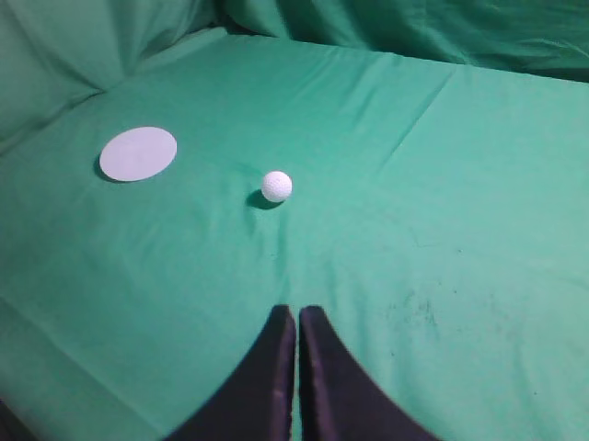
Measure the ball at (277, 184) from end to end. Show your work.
Real size ≈ 4.0 cm
Edge pixels: (277, 171), (277, 202)
Apparent size = 202 - 171 = 31 px
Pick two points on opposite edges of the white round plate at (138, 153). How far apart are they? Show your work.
Real size ≈ 12.0 cm
Edge pixels: (100, 166), (175, 141)
Apparent size = sqrt((175 - 100)^2 + (166 - 141)^2) = 79 px
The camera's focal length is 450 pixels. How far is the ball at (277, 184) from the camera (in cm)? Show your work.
Distance from the camera = focal length * real size / apparent size = 450 * 4.0 / 31 = 58.1 cm
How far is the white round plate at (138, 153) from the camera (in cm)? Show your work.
Distance from the camera = focal length * real size / apparent size = 450 * 12.0 / 79 = 68.4 cm
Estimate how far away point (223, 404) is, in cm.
7.1
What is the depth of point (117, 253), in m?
0.57
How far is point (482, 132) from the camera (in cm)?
60.7
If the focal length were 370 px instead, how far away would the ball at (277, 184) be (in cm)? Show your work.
Distance from the camera = focal length * real size / apparent size = 370 * 4.0 / 31 = 47.7 cm
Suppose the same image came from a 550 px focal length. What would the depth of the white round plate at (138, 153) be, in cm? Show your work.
Distance from the camera = focal length * real size / apparent size = 550 * 12.0 / 79 = 83.5 cm
